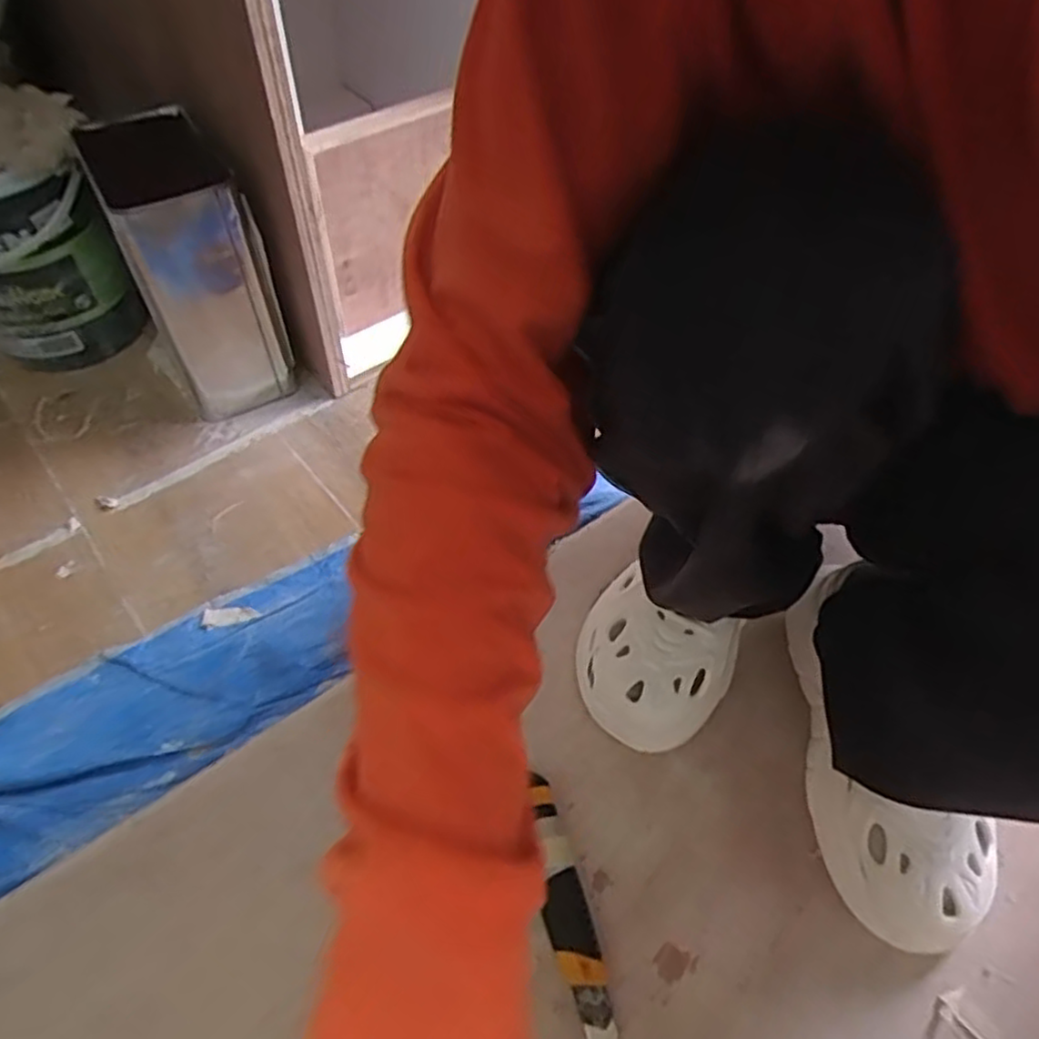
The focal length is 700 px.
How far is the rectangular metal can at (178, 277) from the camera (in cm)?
68.1
